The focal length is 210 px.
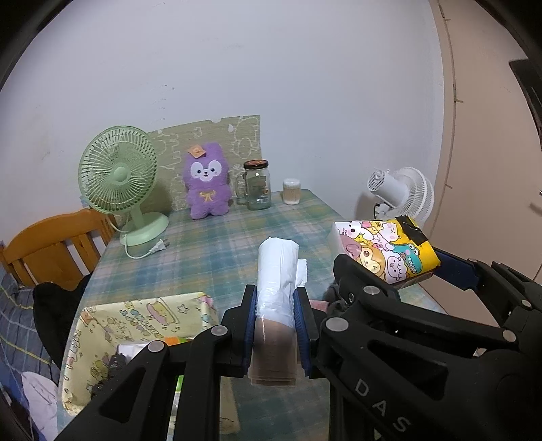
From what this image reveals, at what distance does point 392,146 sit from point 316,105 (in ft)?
1.423

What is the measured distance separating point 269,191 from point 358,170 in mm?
439

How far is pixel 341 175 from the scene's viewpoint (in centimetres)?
77.9

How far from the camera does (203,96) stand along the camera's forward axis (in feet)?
1.614

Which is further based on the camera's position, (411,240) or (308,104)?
(308,104)

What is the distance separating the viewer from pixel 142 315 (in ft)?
0.698

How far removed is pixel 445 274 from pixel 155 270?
1.576 ft

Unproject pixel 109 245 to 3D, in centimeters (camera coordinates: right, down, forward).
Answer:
(-49.3, 2.5, 48.4)

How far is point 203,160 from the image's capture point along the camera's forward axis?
0.548m

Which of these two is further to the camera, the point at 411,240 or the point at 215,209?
the point at 215,209

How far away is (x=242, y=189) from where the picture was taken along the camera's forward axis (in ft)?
2.252

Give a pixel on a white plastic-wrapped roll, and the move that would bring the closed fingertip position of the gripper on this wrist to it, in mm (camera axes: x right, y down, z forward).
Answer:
(276, 271), offset (2, -15, -15)

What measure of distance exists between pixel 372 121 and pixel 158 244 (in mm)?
876

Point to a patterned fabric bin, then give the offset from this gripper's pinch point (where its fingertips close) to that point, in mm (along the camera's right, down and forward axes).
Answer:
(136, 319), offset (-177, 71, 81)

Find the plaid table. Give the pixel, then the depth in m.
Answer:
(217, 244), 0.474 m

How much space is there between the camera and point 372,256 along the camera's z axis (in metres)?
0.113

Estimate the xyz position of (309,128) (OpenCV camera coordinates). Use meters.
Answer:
(0.126, -0.377, 0.644)

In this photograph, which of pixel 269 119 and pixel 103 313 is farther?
pixel 269 119

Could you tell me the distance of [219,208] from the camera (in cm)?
58.5

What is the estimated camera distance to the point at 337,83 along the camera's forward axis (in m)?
0.574
